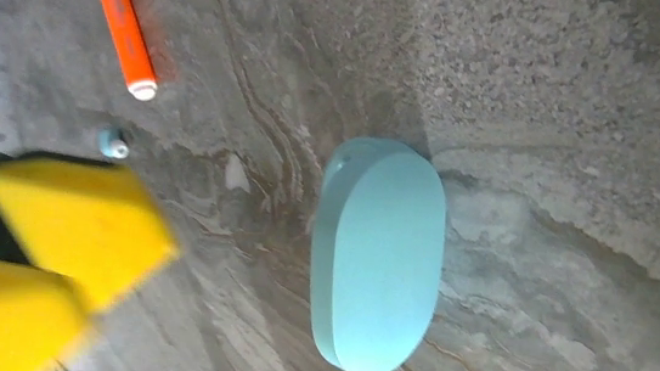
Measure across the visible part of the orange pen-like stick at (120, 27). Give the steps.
Real span ~ 1.7 cm
Opposite edges: (109, 31), (137, 22)
Apparent span = sqrt((137 - 109)**2 + (31 - 22)**2) = 29 px
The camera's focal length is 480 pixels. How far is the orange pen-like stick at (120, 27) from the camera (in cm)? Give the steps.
Distance = focal length * real span / apparent span = 480 * 1.7 / 29 = 28.1 cm
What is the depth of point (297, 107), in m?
0.186
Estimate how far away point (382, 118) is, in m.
0.155
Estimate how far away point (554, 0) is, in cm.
11.0
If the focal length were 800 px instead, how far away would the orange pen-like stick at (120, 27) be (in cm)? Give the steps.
Distance = focal length * real span / apparent span = 800 * 1.7 / 29 = 46.9 cm
